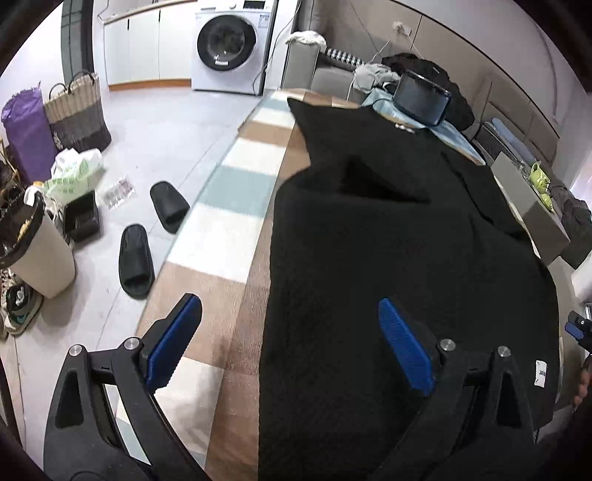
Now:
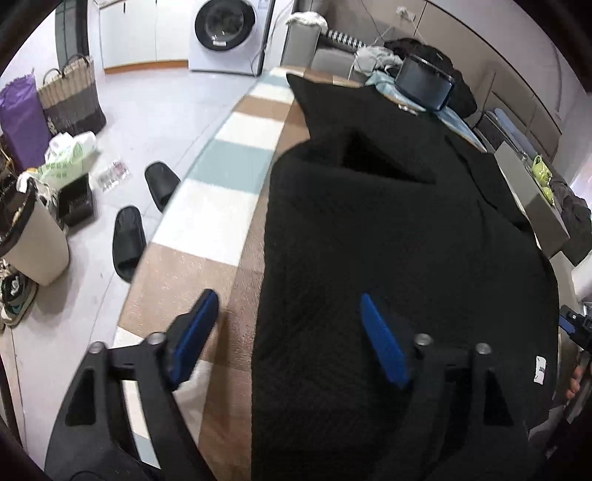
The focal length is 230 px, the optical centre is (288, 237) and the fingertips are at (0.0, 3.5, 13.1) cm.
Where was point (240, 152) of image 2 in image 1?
[245, 178]
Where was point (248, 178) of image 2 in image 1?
[253, 202]
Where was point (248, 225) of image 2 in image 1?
[255, 246]
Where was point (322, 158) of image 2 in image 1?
[321, 185]
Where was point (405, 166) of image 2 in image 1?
[401, 187]
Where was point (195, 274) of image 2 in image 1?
[207, 291]
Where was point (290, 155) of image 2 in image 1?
[291, 182]
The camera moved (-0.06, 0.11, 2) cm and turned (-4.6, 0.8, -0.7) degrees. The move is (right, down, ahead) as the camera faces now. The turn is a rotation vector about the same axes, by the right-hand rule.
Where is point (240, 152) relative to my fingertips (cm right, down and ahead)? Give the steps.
Match in image 1: (245, 178)
Lens distortion: small
Corrected for the turn = (245, 178) rotated by (4.6, -0.8, 0.7) degrees = (241, 157)
Disparity in y = 157 − 152 = 5 px, too small to triangulate
Estimated depth ≈ 24.2 cm
Right of the camera ≈ -5.4 cm
Down from the camera ≈ -9.4 cm
From the fingertips = (right, down, depth) − fingertips = (-5.4, -9.4, 24.2) − (0.0, 3.5, 13.1) = (-5.4, -12.9, 11.1) cm
Between the fingers? no
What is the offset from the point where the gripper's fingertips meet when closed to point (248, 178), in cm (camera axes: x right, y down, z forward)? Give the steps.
Match in image 1: (253, 202)
Lens distortion: small
Corrected for the turn = (253, 202) rotated by (4.6, -0.8, 0.7) degrees = (250, 182)
Disparity in y = 182 − 178 = 4 px, too small to triangulate
Estimated depth ≈ 21.9 cm
Right of the camera ≈ -4.0 cm
Down from the camera ≈ -5.8 cm
From the fingertips = (right, down, depth) − fingertips = (-4.0, -5.8, 21.9) − (0.0, 3.5, 13.1) = (-4.0, -9.3, 8.8) cm
Between the fingers? no
